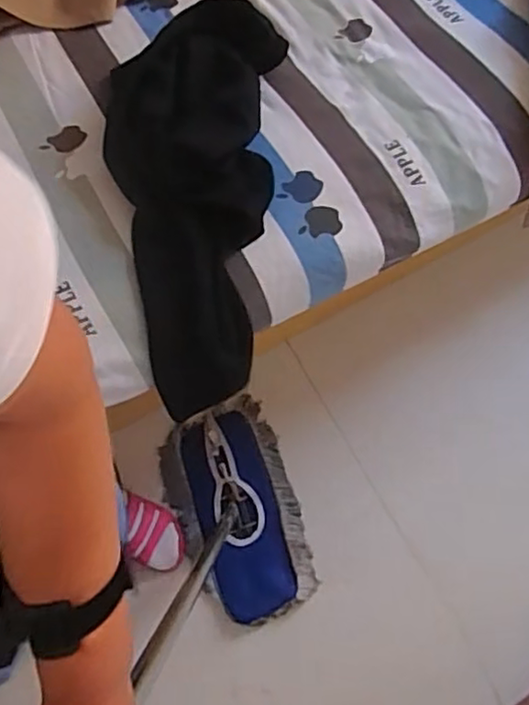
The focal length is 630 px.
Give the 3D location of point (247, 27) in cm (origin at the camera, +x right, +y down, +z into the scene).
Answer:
(-2.8, -53.4, 94.9)

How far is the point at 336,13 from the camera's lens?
1.085 metres

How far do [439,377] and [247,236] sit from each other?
859 millimetres

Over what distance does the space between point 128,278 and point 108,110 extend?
30.0 centimetres

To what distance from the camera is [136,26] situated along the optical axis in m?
1.054

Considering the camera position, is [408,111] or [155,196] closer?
[155,196]

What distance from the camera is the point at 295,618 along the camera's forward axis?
1266 mm

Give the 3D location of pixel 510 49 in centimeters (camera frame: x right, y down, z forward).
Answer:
(44.3, -54.9, 104.2)

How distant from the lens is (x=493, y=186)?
1005 millimetres

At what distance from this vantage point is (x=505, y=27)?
41.98 inches

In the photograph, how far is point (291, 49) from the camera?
1.038 m

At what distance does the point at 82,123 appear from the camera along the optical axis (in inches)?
38.71

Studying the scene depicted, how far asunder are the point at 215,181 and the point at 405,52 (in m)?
0.485

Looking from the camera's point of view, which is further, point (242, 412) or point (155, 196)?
point (242, 412)

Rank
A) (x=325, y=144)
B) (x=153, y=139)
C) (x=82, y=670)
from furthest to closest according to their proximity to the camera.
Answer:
(x=325, y=144)
(x=153, y=139)
(x=82, y=670)

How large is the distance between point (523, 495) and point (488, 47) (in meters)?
0.953

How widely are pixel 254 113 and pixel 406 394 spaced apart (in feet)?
2.894

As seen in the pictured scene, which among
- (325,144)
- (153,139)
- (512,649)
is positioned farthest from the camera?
(512,649)

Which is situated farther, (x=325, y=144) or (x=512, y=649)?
(x=512, y=649)

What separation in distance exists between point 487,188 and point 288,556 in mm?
783

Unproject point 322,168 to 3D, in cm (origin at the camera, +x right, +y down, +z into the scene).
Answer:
(9.3, -29.9, 96.0)

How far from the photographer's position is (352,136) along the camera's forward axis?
993 mm

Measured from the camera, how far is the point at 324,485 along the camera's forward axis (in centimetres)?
133.0
